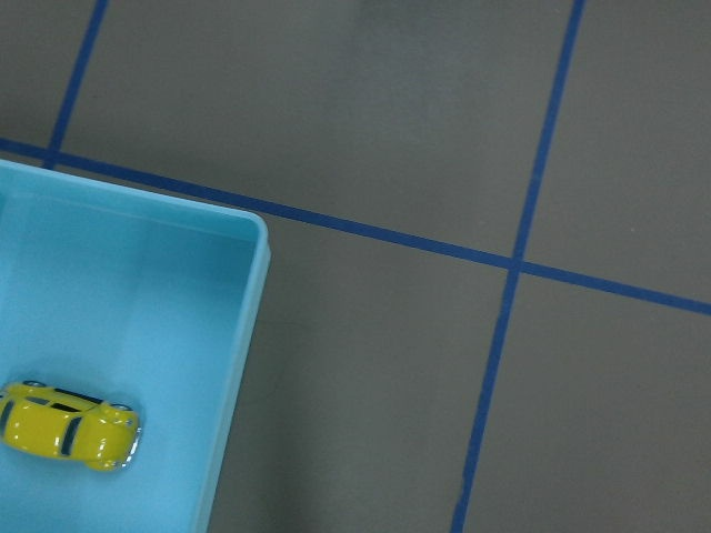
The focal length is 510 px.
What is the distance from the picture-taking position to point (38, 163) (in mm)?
429

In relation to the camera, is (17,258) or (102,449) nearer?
(102,449)

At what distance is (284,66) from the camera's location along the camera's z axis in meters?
0.439

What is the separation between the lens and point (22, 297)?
0.413 meters

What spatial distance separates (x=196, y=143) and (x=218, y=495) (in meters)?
0.292

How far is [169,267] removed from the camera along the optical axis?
1.374 ft

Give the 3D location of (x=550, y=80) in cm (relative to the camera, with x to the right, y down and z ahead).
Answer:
(16.9, -16.0, 44.5)

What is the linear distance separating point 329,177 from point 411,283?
11.4 centimetres

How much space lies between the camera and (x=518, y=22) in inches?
17.61

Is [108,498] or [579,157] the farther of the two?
[579,157]

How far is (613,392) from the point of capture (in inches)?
16.95

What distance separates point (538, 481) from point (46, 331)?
1.379 ft

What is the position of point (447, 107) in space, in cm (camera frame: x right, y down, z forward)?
(7.9, -13.6, 44.1)

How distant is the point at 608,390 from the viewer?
431 mm

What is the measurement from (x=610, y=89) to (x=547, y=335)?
0.729 ft

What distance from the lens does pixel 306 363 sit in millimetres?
425

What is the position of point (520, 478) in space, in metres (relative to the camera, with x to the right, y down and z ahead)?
(0.136, 0.177, 0.424)

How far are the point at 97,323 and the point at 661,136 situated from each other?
1.648 feet

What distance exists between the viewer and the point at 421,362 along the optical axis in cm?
42.7

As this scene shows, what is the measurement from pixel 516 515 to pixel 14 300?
1.461ft
